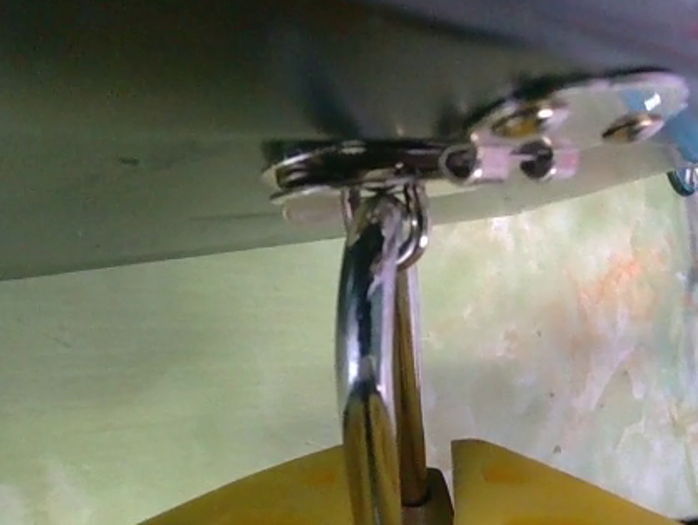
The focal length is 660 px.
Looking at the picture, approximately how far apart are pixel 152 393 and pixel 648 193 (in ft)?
0.836

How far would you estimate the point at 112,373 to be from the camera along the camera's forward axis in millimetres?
124

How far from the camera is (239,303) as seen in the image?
0.143 metres

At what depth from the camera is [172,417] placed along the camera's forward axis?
0.132 meters

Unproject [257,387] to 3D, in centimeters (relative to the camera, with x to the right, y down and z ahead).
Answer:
(-1.9, 2.7, 14.5)

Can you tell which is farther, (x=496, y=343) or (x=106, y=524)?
(x=496, y=343)

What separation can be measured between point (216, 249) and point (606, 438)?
19.4cm

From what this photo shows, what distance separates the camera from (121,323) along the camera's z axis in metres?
0.126

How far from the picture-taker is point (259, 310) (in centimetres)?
14.7

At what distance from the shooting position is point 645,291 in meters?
0.290

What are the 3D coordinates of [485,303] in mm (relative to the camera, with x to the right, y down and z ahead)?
(43, 13, 204)

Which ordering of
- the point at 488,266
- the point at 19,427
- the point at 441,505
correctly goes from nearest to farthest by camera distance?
the point at 441,505 → the point at 19,427 → the point at 488,266

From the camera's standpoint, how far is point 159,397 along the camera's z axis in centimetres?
13.0

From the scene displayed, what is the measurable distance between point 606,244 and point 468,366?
107 millimetres

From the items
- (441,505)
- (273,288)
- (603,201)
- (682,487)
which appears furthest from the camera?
(682,487)

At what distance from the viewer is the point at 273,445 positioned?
0.147 metres

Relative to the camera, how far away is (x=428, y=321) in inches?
7.29

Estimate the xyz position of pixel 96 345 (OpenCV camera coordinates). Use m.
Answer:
(-0.045, 0.015, 0.122)

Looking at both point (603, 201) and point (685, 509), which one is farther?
point (685, 509)

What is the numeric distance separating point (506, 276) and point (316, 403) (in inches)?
3.41

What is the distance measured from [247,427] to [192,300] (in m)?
0.030

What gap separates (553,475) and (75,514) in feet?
0.275
